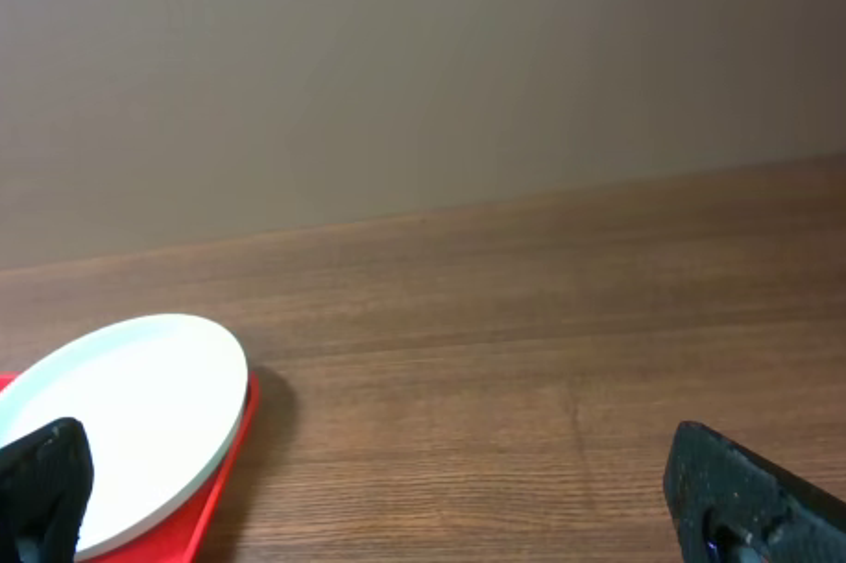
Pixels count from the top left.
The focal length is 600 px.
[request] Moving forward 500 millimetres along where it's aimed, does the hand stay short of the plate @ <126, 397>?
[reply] no
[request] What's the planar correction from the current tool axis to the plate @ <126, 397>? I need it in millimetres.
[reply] left: 172, then down: 201
